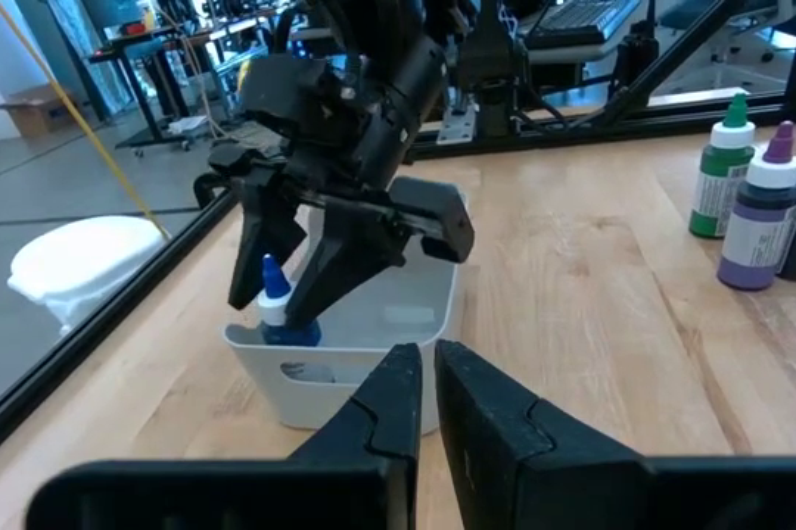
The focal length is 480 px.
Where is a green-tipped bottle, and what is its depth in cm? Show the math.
Location: (730, 152)
Opposite edges: (698, 234), (747, 103)
Span in pixels = √((747 - 698)² + (234 - 103)²) = 140 px
Actual span ≈ 11.4 cm
Depth = focal length · actual span / span in pixels = 480 · 11.4 / 140 = 39.1 cm
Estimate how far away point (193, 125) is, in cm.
406.4
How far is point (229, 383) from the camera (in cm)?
38.4
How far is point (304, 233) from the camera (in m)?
0.322
